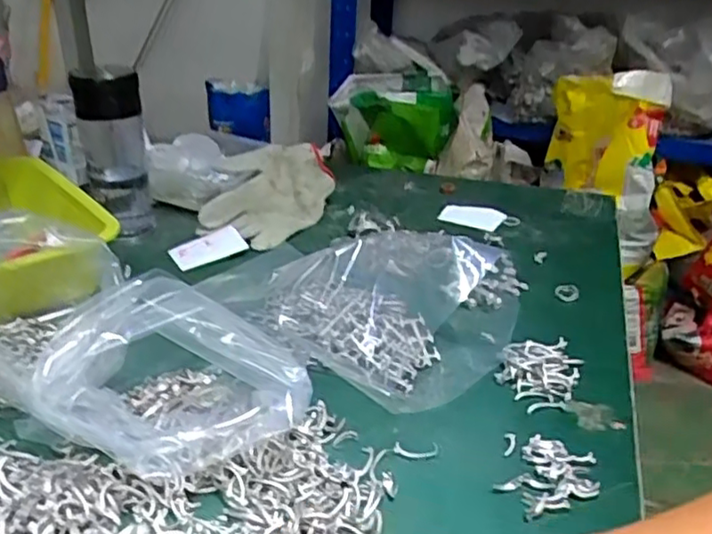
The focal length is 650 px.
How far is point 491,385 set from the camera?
0.524m

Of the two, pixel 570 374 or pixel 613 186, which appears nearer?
pixel 570 374

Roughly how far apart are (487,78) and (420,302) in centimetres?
138.1

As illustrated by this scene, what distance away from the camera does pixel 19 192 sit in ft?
2.370

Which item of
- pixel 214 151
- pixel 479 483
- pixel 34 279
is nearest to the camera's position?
pixel 479 483

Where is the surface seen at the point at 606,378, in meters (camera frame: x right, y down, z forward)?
(0.203, 0.091, 0.529)

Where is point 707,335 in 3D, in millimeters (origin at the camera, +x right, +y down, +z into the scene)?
(932, 183, 1726)

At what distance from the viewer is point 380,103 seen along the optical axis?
164.5 cm

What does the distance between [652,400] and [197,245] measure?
1455 millimetres

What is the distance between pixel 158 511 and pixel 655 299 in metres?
1.683

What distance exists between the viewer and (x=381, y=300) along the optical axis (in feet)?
1.904

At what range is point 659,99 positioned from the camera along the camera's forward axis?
62.77 inches

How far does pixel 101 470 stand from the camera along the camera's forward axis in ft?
1.385

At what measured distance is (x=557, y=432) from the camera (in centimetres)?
47.5

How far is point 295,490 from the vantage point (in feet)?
1.347

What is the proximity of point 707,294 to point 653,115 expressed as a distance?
18.92 inches

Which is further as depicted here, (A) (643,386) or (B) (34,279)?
(A) (643,386)

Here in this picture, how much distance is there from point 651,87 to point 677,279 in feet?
1.711

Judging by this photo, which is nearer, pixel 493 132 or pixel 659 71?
pixel 659 71

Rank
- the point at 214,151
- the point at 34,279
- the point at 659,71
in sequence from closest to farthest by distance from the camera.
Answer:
the point at 34,279 < the point at 214,151 < the point at 659,71

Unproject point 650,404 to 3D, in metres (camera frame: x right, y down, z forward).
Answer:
(0.774, 0.362, 1.714)

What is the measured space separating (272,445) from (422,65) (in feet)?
4.975

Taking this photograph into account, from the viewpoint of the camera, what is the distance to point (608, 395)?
1.677 feet
